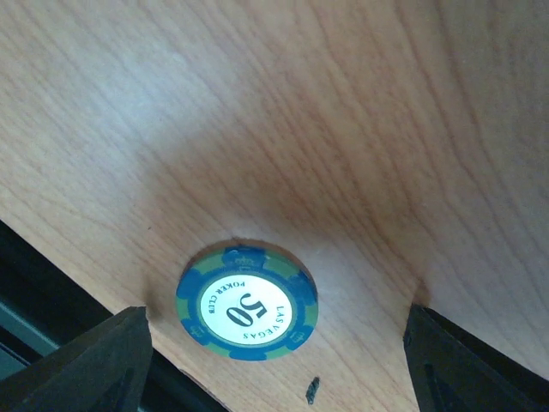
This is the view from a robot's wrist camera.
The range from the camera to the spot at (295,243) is 0.086 m.
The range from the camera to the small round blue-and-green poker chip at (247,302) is 0.091 m.
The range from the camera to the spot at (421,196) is 0.078 m.
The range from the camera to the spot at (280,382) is 0.110 m.
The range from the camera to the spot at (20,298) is 0.107 m.
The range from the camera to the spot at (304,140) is 0.074 m.
